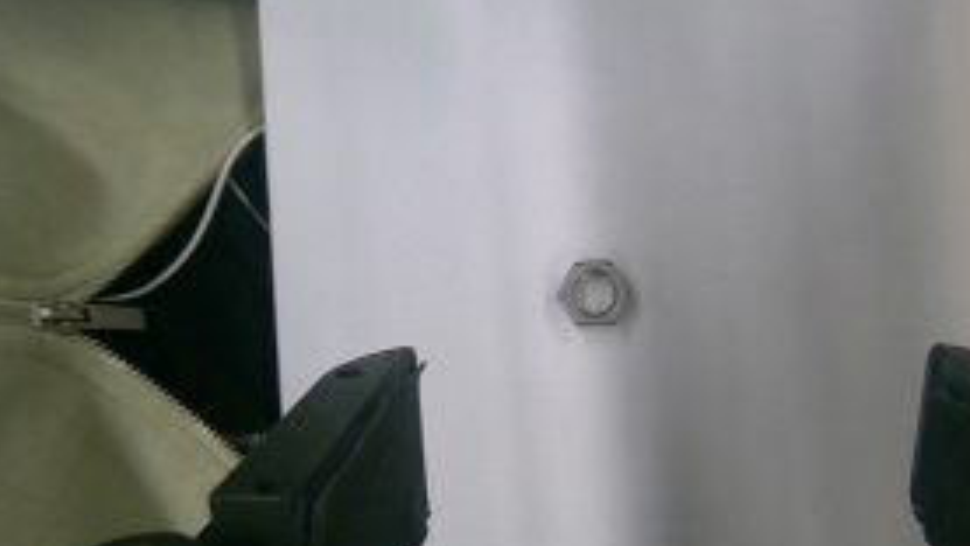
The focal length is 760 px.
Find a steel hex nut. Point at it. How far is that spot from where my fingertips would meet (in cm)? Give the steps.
Where the fingertips would meet: pixel (661, 391), depth ≈ 11.2 cm
Steel hex nut: pixel (593, 295), depth ≈ 25.1 cm
Forward = object depth − fingertip depth = 25.1 − 11.2 = 13.9 cm
Right of the fingertips ≈ -1.1 cm
Down from the fingertips ≈ -2.3 cm
Straight-line distance = √(forward² + right² + down²) = √(13.9² + (-1.1)² + (-2.3)²) = 14.1 cm
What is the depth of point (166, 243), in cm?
27.1
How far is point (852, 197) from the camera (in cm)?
25.6
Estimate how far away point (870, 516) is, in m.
0.252
